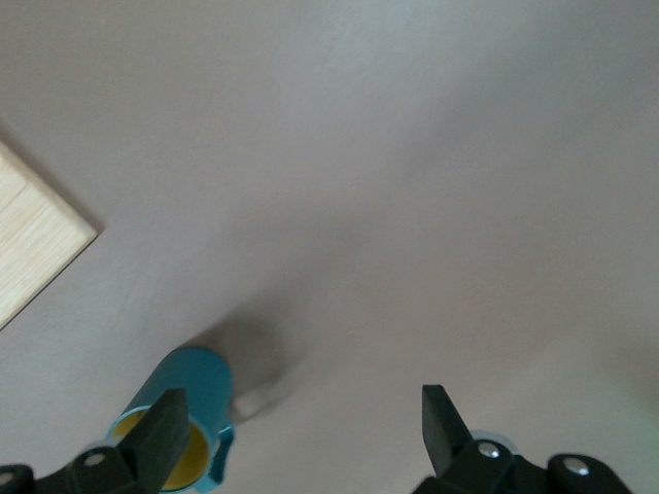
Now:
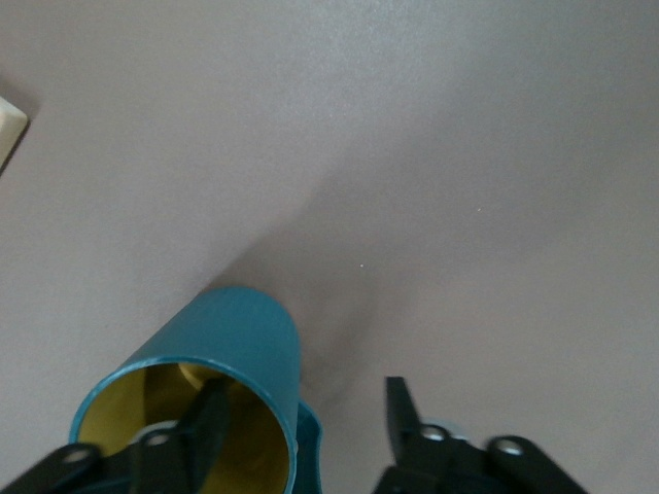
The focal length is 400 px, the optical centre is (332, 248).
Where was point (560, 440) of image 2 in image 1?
[374, 462]
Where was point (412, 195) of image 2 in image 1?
[311, 317]
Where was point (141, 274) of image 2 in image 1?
[147, 330]
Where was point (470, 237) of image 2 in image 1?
[339, 344]
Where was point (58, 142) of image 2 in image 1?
[113, 251]
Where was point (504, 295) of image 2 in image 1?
[353, 379]
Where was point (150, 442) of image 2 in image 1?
on the gripper
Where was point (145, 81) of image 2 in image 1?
[170, 229]
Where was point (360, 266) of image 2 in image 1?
[275, 348]
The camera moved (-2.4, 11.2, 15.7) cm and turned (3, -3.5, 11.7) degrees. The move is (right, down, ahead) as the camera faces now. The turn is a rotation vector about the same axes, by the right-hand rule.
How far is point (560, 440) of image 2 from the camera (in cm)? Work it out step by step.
Match in image 1: (374, 462)
Lens distortion: small
Without the rotation = (374, 462) rotated by (-3, 3.5, -11.7) degrees = (447, 476)
Parallax in x = 447 − 560 = -113 px
Pixels from centre = 447 − 332 = 115 px
Depth = (focal length × move right − pixels from centre × move ahead) ÷ parallax = (400 × (-2.4) − 115 × 15.7) ÷ (-113) = (-960 − 1805.5) ÷ (-113) = -2765.5 ÷ (-113) = 24.5 cm
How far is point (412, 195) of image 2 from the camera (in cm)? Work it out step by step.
Match in image 1: (311, 317)
Lens distortion: small
Without the rotation = (311, 317) rotated by (-3, 3.5, -11.7) degrees = (352, 339)
Parallax in y = 339 − 195 = 144 px
Pixels from centre = 339 − 248 = 91 px
Depth = (focal length × move down − pixels from centre × move ahead) ÷ parallax = (400 × 11.2 − 91 × 15.7) ÷ 144 = (4480 − 1428.7) ÷ 144 = 3051.3 ÷ 144 = 21.2 cm
